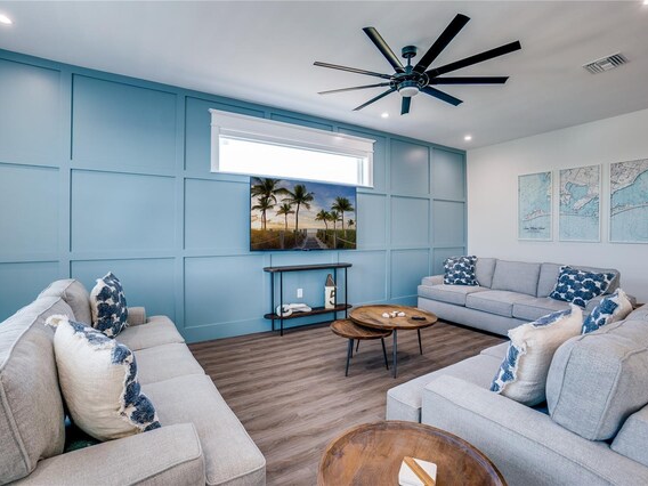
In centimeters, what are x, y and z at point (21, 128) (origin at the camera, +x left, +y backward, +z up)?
(280, -295, 106)

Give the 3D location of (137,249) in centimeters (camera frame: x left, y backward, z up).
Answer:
(200, -341, -7)

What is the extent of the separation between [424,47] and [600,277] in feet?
10.6

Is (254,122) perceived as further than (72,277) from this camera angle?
Yes

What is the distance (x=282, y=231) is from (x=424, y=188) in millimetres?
2887

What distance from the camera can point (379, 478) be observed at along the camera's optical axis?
102 cm

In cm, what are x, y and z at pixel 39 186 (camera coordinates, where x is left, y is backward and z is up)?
(269, -301, 53)

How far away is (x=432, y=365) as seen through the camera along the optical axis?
313 cm

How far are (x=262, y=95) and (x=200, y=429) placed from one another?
3.54 m

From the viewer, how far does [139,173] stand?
135 inches

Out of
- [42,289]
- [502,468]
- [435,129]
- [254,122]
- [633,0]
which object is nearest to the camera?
[502,468]

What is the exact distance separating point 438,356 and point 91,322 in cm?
317

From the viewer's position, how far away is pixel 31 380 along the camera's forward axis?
945 mm

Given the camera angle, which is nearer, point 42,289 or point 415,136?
point 42,289

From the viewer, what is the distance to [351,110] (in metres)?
4.16

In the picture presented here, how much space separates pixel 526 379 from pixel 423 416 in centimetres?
51

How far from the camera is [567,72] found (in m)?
3.14

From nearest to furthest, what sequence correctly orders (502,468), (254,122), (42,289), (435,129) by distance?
(502,468) → (42,289) → (254,122) → (435,129)

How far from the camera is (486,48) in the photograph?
2.77 m

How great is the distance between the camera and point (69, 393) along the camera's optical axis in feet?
3.62

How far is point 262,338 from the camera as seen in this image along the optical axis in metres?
3.90

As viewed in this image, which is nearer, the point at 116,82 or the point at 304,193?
the point at 116,82

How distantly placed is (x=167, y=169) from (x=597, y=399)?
12.8 ft
